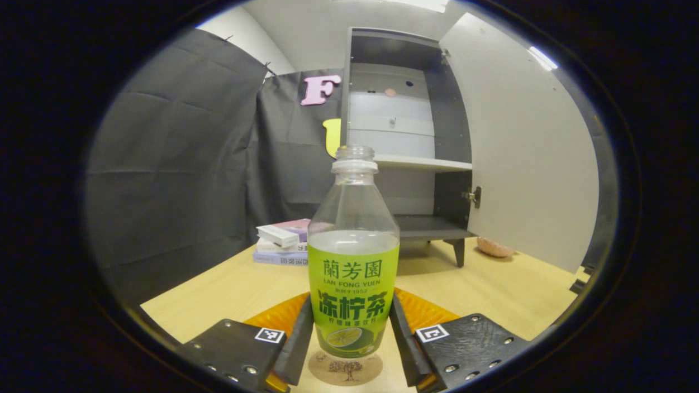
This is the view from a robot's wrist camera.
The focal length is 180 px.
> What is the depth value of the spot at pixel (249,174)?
39.4 inches.
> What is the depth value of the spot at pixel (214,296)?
10.1 inches.
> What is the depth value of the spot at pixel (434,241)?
27.7 inches.
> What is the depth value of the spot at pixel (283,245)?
19.7 inches.
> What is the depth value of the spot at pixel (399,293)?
4.8 inches.
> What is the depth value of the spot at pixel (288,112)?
42.7 inches.
